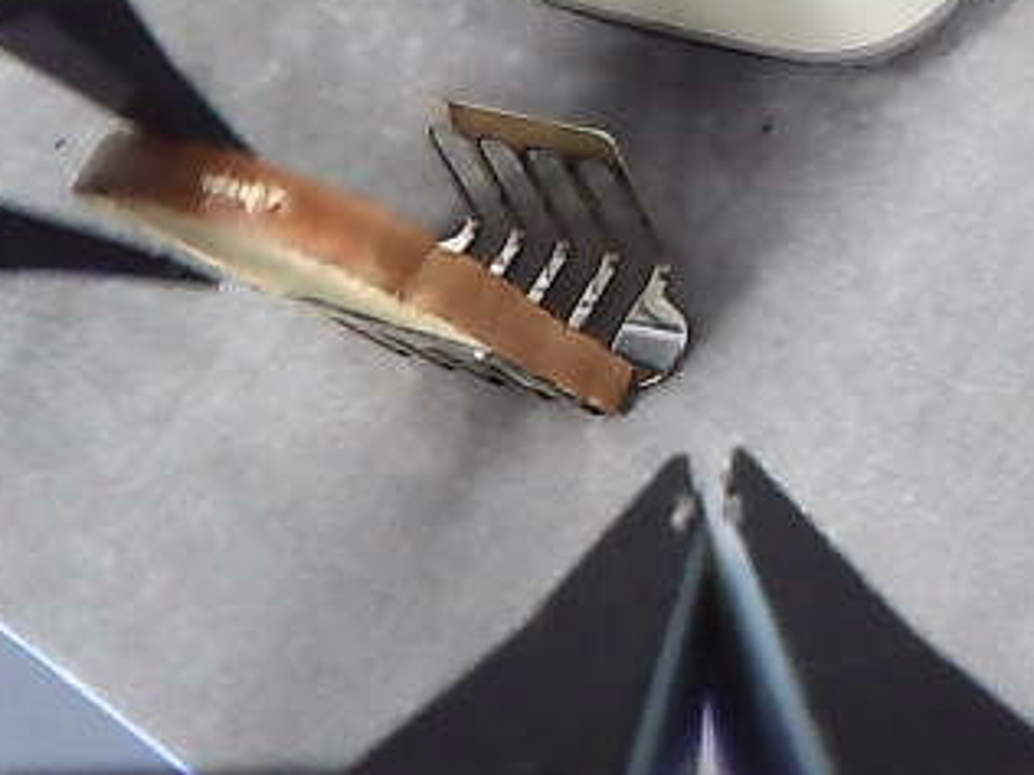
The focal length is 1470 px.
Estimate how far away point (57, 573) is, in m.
0.484
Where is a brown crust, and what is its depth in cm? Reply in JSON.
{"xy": [220, 188], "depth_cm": 34.1}
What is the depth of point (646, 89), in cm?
50.6
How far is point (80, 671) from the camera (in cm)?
46.1
